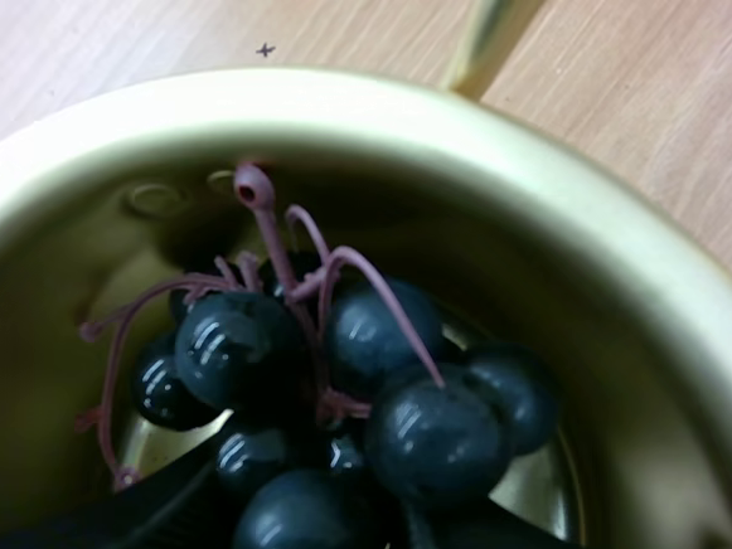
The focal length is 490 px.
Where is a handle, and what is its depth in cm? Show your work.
Pixel: (498, 24)
Opposite edges: (467, 27), (509, 53)
Size in pixels = √((509 − 467)² + (53 − 27)²) = 49 px
True size ≈ 1.5 cm
Depth = focal length × true size ÷ size in pixels = 490 × 1.5 ÷ 49 = 15.0 cm
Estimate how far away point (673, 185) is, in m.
0.13
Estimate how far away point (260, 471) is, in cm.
8.7
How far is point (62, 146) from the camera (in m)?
0.08
